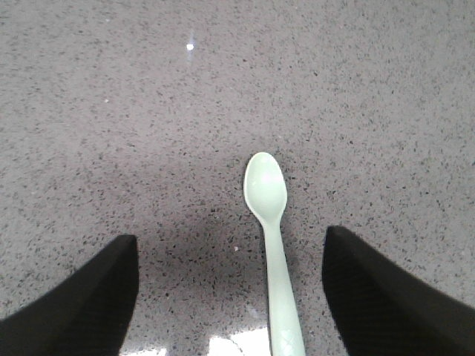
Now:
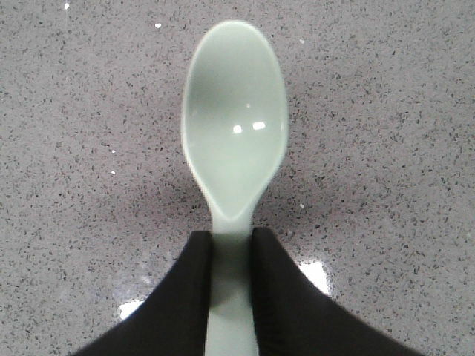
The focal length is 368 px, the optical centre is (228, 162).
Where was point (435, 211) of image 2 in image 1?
[431, 232]
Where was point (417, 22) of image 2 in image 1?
[409, 70]
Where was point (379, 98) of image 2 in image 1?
[380, 129]
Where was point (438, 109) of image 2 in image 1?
[429, 143]
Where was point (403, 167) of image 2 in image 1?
[402, 190]
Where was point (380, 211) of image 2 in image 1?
[383, 228]
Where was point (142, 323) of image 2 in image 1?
on the gripper
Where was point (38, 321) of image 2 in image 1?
hidden
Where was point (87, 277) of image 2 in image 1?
hidden
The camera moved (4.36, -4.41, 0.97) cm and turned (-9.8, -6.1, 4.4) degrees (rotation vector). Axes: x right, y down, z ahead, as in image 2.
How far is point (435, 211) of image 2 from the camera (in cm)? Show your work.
In image 1: (431, 232)
Lens distortion: small
With the camera's turn undone = (431, 232) rotated by (9.8, 6.1, -4.4) degrees = (485, 153)
Shift in y = 153 - 211 = -58 px
Pixels from centre = 153 - 162 = -9 px
Depth = (focal length * move down - pixels from centre * move ahead) / shift = (368 * (-4.41) - (-9) * 0.97) / (-58) = (-1622.88 - (-8.73)) / (-58) = -1614.15 / (-58) = 27.8 cm
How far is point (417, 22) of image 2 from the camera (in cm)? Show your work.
In image 1: (409, 70)
Lens distortion: small
With the camera's turn undone = (409, 70) rotated by (9.8, 6.1, -4.4) degrees = (464, -27)
Shift in y = -27 - 22 = -49 px
Pixels from centre = -27 - 162 = -189 px
Depth = (focal length * move down - pixels from centre * move ahead) / shift = (368 * (-4.41) - (-189) * 0.97) / (-49) = (-1622.88 - (-183.33)) / (-49) = -1439.55 / (-49) = 29.4 cm
